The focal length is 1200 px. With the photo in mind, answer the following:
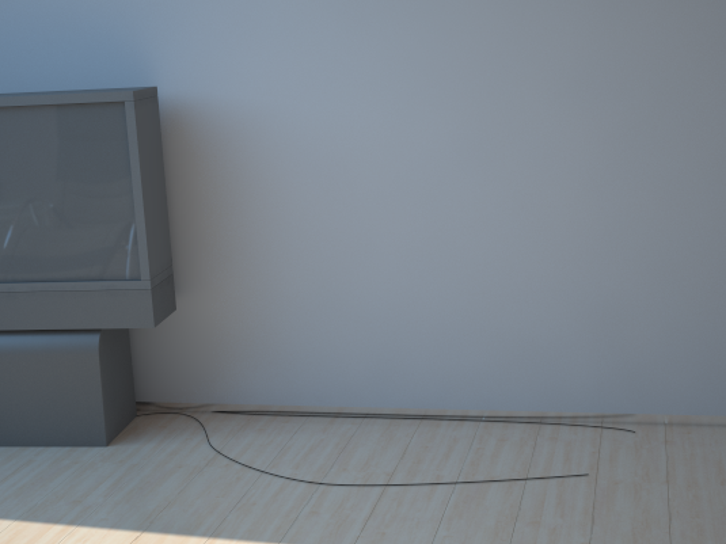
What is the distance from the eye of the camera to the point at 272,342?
5.21 metres

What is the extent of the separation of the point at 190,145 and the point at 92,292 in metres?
0.75

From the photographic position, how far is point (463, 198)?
4892 millimetres

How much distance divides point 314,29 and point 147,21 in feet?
2.37

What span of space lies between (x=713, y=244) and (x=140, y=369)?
252 cm

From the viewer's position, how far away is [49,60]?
517 cm

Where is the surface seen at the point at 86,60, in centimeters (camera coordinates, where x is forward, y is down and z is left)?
(513, -90, 118)

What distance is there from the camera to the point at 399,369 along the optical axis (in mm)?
5106

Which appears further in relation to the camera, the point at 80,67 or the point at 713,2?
the point at 80,67

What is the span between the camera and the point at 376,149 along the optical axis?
4.93m

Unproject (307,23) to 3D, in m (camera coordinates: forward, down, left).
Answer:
(4.88, -1.00, 0.23)

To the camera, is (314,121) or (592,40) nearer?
(592,40)

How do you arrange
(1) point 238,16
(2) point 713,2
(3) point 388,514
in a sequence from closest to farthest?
1. (3) point 388,514
2. (2) point 713,2
3. (1) point 238,16

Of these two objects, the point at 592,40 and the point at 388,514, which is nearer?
the point at 388,514

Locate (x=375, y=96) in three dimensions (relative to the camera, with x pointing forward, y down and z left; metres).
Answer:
(4.89, -0.71, -0.05)

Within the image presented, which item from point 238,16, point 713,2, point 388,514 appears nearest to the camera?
point 388,514

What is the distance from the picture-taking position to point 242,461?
4.71m

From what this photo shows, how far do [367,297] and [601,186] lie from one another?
1.07 meters

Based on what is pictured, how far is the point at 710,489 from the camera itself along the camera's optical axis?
4.22 m

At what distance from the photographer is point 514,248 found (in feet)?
16.0

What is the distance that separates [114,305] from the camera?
16.0 ft

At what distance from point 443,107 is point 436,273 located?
26.8 inches

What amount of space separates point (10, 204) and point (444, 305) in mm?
1818
